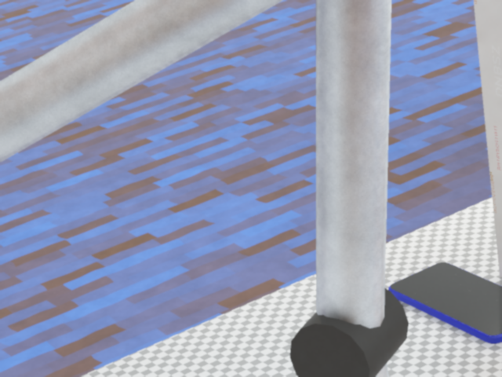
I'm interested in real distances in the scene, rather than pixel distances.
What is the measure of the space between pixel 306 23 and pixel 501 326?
140.26 inches

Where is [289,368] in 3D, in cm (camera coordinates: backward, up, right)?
(-125.9, -15.5, 3.3)

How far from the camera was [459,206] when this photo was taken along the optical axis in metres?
3.239

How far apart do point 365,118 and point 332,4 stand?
8.2 cm

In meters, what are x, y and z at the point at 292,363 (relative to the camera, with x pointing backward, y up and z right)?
(-1.063, -0.127, 0.031)

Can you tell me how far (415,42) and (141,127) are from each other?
35.89 inches

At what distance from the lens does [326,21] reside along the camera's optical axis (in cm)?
94.6

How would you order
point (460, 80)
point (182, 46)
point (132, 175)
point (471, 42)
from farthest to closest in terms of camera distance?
point (471, 42), point (460, 80), point (132, 175), point (182, 46)

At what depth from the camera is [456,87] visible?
3.965m

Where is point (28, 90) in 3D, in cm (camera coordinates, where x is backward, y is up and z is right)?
(-100.2, 6.7, -15.3)

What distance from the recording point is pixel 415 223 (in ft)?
10.476

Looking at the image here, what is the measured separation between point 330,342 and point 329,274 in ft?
0.163

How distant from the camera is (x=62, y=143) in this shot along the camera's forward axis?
4.027 meters

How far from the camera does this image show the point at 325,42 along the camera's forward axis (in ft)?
3.131

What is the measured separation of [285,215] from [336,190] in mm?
2344

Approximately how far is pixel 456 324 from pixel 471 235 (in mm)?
193

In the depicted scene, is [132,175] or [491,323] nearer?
[491,323]

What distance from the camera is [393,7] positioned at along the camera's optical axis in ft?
15.660

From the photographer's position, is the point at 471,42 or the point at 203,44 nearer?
the point at 203,44

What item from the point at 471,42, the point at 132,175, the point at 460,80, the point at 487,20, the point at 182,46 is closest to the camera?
the point at 182,46

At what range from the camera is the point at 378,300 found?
40.98 inches

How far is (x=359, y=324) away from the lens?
104.0 centimetres
